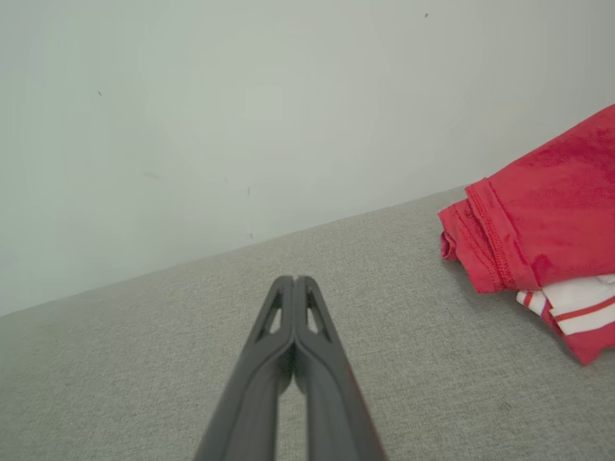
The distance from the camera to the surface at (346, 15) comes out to 61.6 cm.
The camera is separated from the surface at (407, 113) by 67.1 cm.
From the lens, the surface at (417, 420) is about 19.1 cm away.
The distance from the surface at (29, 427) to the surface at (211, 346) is 16.7 cm.
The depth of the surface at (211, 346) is 29.2 cm.
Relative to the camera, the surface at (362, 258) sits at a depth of 34.5 cm.
